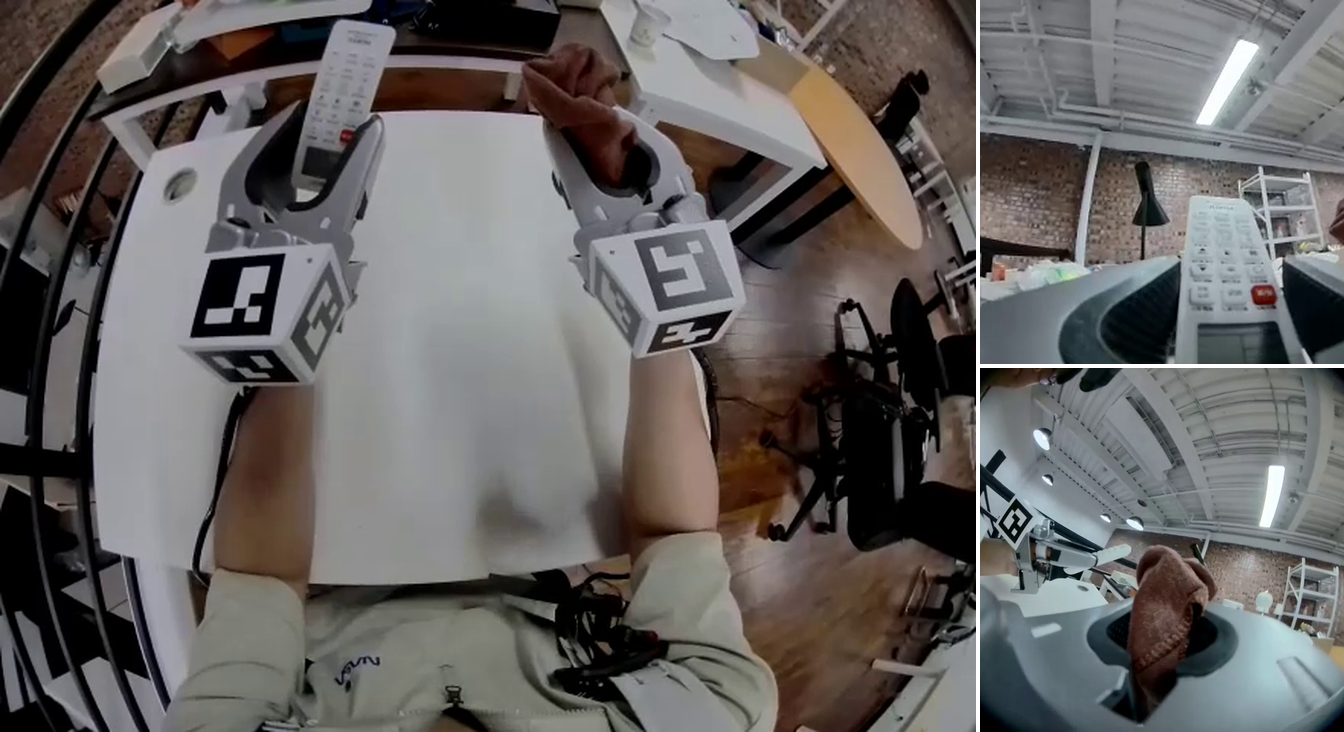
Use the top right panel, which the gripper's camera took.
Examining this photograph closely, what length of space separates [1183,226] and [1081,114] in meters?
1.936

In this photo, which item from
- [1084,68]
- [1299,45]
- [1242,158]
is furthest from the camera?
[1242,158]

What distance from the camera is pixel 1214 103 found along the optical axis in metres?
1.906

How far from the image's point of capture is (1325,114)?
254.6cm

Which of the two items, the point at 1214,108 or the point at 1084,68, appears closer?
the point at 1214,108

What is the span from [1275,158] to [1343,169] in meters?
2.063

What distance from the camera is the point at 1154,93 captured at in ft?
8.756

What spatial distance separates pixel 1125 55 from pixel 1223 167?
6.715ft

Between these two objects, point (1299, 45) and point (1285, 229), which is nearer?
point (1299, 45)

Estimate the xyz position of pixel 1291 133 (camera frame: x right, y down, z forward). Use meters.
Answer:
(2.304, -0.866, 3.179)

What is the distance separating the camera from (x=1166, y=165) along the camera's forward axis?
2.964 m

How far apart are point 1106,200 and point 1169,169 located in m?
0.932

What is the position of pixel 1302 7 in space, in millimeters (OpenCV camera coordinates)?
(1208, -1655, 1235)

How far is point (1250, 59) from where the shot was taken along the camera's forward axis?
136.3cm

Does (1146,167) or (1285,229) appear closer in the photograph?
(1146,167)

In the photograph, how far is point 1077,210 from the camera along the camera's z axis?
261.5 cm

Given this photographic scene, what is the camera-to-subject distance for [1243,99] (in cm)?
240.6

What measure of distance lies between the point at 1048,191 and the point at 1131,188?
40.82 inches

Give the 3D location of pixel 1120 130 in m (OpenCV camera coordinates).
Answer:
(-0.617, -0.725, 3.021)

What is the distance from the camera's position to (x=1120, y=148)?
2926mm

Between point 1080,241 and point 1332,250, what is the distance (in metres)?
2.363

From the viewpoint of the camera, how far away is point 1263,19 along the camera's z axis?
1464 millimetres

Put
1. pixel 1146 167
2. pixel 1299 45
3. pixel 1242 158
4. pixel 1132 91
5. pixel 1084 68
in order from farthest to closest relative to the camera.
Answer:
pixel 1242 158 > pixel 1132 91 > pixel 1084 68 > pixel 1299 45 > pixel 1146 167
